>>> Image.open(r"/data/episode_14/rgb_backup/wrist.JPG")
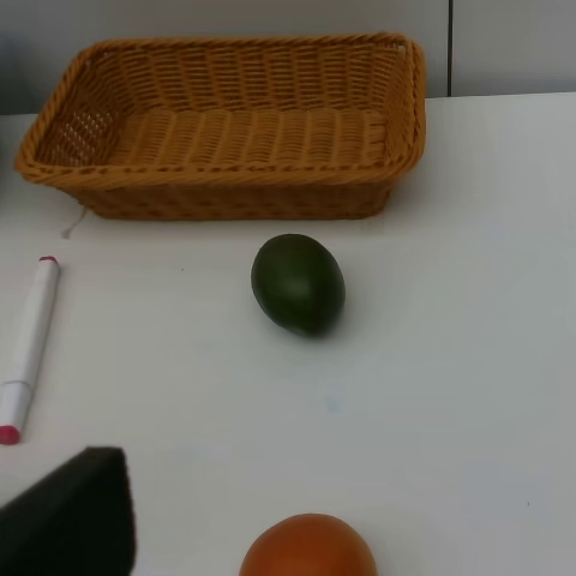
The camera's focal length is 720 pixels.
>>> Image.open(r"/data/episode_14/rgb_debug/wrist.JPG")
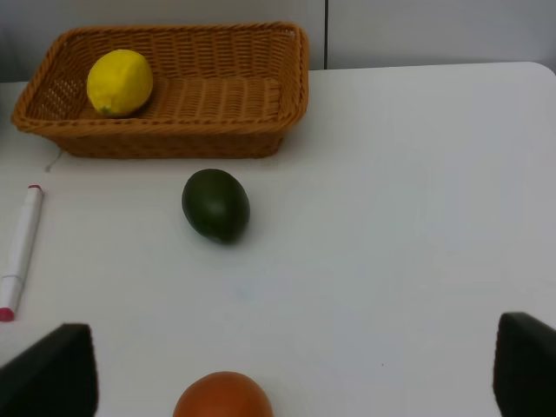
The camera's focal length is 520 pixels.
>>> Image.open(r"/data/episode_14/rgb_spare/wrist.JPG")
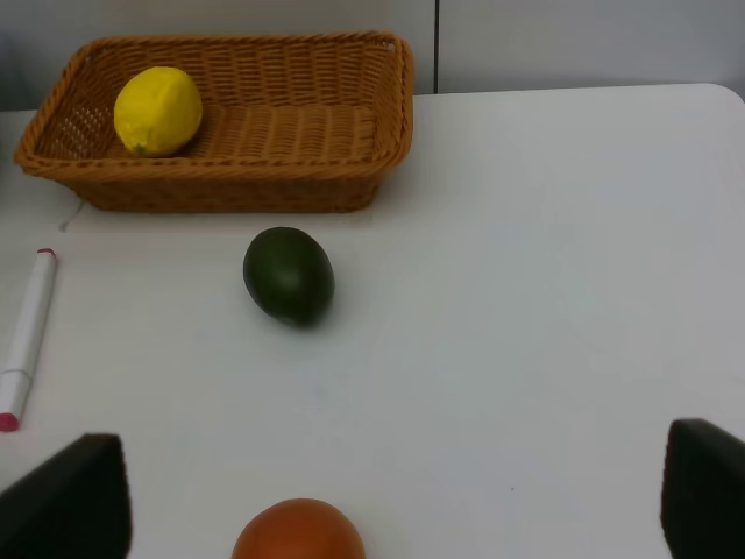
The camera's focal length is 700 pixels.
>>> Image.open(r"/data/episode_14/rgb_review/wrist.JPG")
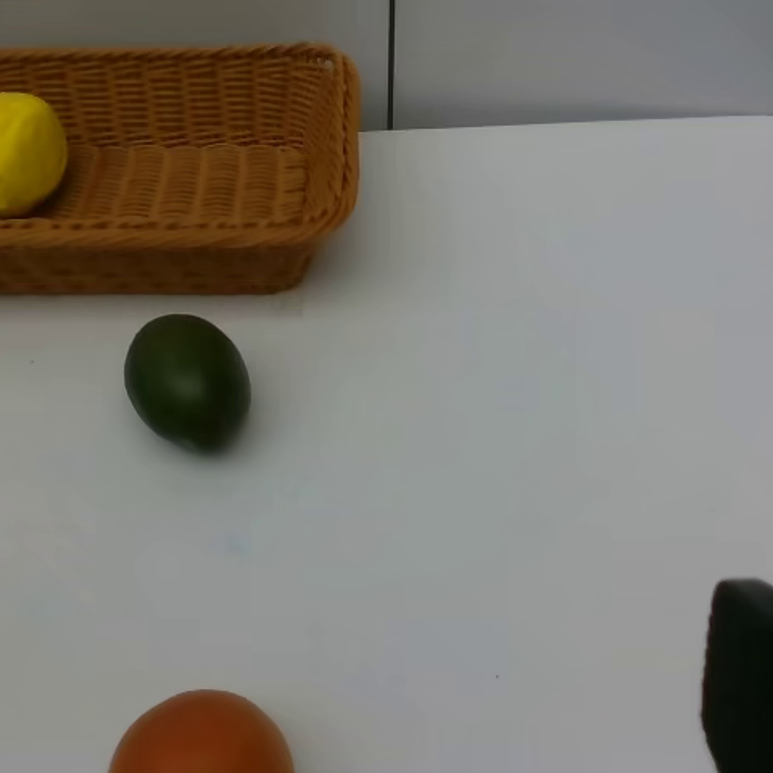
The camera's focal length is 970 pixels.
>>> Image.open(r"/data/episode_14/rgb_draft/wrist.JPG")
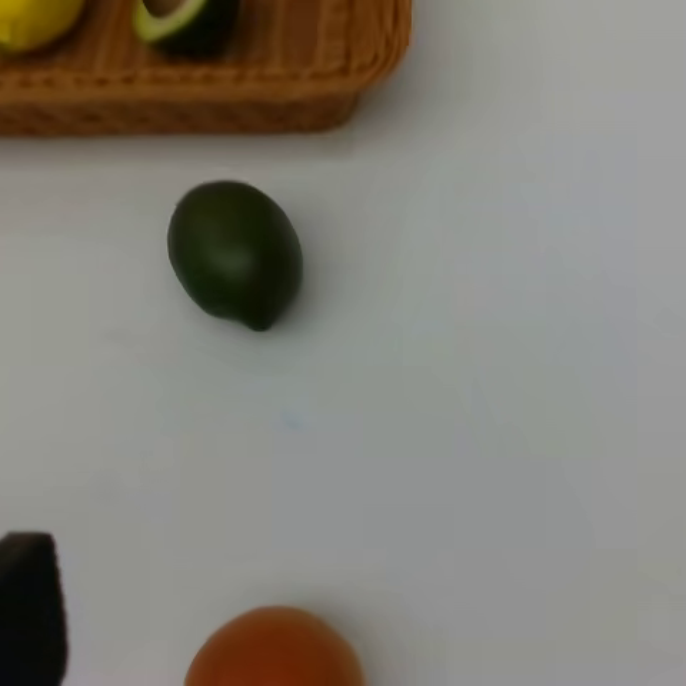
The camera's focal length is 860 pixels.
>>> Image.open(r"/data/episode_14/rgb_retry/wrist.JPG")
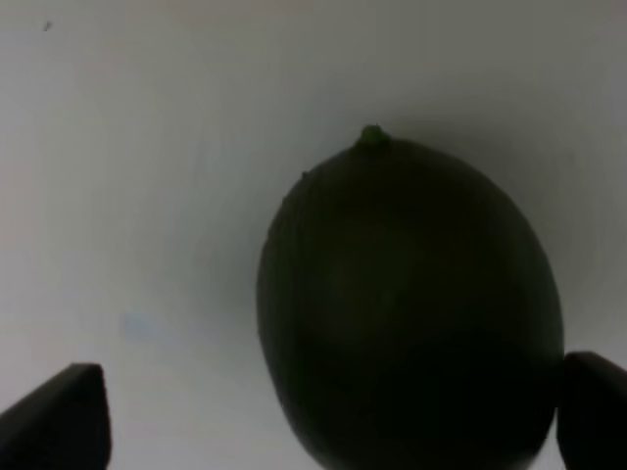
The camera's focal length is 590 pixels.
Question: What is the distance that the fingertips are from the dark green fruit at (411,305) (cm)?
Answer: 3.1

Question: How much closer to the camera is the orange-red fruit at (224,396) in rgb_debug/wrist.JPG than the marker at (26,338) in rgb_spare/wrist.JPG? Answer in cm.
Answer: 15.3

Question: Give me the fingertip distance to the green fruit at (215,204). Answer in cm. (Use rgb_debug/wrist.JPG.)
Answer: 34.6

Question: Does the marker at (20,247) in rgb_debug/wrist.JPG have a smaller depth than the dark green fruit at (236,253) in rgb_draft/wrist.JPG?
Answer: no

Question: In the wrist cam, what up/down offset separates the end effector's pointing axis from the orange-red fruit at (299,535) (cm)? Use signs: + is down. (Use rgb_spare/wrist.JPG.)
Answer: 16.3

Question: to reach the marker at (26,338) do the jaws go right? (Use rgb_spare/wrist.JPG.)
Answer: no

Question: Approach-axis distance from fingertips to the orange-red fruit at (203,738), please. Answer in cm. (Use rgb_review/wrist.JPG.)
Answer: 16.5

